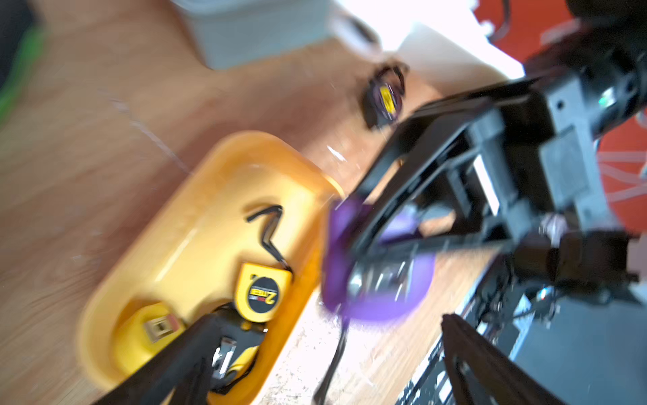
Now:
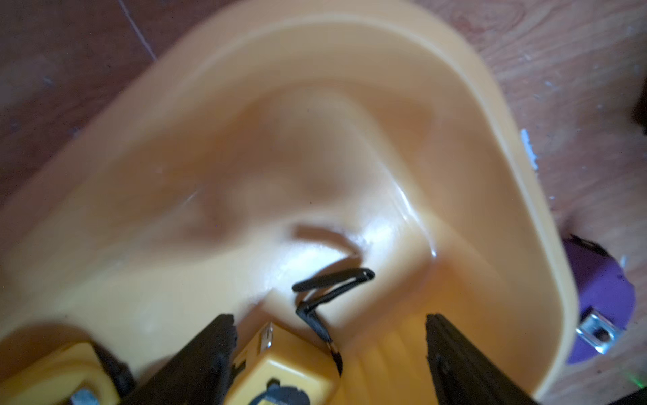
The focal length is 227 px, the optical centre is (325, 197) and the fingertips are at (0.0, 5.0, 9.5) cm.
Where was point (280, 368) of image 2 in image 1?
[254, 268]
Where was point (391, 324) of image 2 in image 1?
[315, 246]
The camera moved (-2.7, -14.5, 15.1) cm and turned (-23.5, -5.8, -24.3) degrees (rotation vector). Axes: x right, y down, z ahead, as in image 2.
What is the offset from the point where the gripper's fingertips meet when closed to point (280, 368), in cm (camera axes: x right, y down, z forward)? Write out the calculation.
Same point in image 1: (254, 268)
Lens distortion: small
Corrected for the turn = (254, 268) rotated by (23.5, 5.8, 24.3) degrees = (277, 146)
Disparity in y = 146 − 368 = -222 px
Pixels from centre = 146 − 197 = -51 px
Depth = (focal length × move down − pixels from centre × move ahead) ÷ disparity = (227 × (-14.5) − (-51) × 15.1) ÷ (-222) = (-3291.5 − (-770.1)) ÷ (-222) = -2521.4 ÷ (-222) = 11.4 cm
Right of the camera ≈ -2.3 cm
Down from the camera ≈ 8.0 cm
Offset = (right, down, depth) − fingertips = (-2.3, 8.0, 11.4) − (0.0, 5.0, 9.5) = (-2.3, 3.0, 1.9) cm
If I closed now, would that point be between the fingertips? no
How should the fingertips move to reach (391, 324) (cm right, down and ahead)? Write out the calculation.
Same point in image 1: (315, 246)
Lens distortion: small
Corrected for the turn = (315, 246) rotated by (23.5, 5.8, 24.3) degrees = (338, 151)
Disparity in y = 151 − 324 = -173 px
Pixels from centre = 151 − 197 = -46 px
Depth = (focal length × move down − pixels from centre × move ahead) ÷ disparity = (227 × (-14.5) − (-46) × 15.1) ÷ (-173) = (-3291.5 − (-694.6)) ÷ (-173) = -2596.9 ÷ (-173) = 15.0 cm
Right of the camera ≈ 4.4 cm
Down from the camera ≈ 7.8 cm
Offset = (right, down, depth) − fingertips = (4.4, 7.8, 15.0) − (0.0, 5.0, 9.5) = (4.4, 2.8, 5.5) cm
If I closed now, would that point be between the fingertips? no
